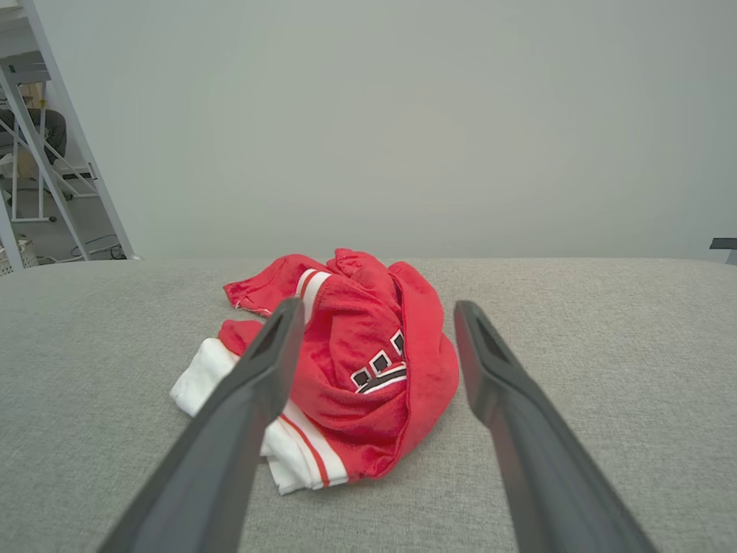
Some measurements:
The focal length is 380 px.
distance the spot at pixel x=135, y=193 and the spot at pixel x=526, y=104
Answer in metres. about 0.756m
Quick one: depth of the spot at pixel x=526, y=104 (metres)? about 0.558m
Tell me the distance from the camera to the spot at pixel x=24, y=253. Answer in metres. about 1.279m
